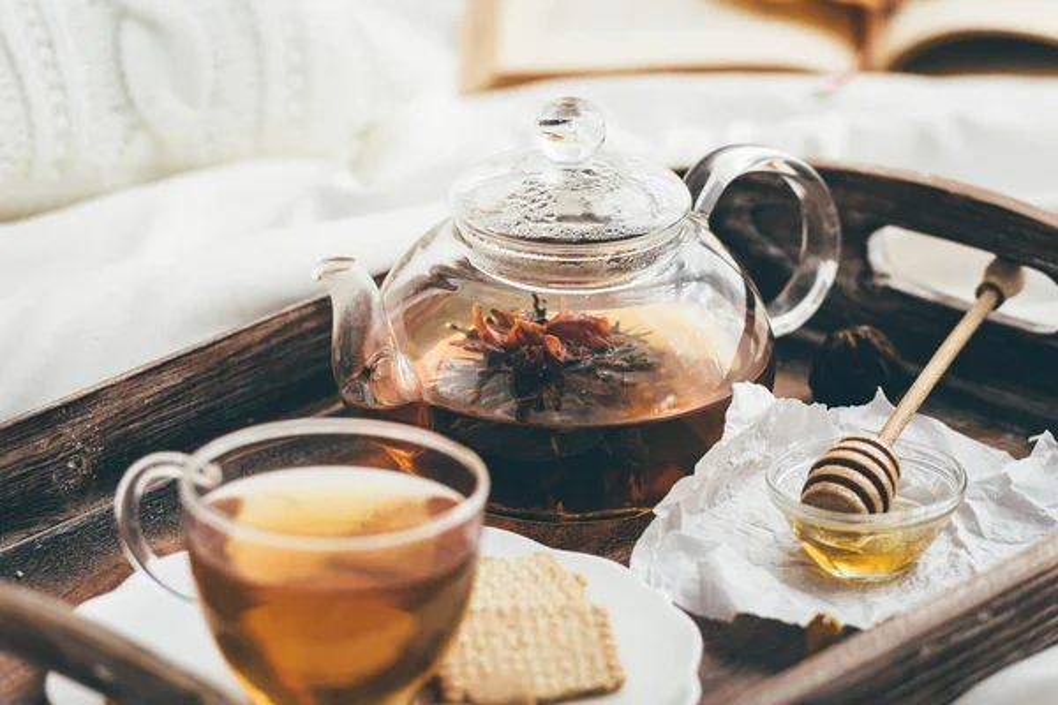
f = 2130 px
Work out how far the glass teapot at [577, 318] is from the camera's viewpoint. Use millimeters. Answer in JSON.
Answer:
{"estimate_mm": 750}
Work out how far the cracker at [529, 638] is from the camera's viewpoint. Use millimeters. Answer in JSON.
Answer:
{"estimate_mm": 649}
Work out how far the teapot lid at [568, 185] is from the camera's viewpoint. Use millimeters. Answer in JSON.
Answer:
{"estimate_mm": 760}
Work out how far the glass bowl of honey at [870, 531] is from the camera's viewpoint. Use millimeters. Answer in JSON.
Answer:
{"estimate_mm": 701}
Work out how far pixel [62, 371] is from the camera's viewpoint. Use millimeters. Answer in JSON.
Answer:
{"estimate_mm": 838}
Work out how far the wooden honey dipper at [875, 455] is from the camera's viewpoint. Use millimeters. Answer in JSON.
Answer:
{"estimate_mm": 721}
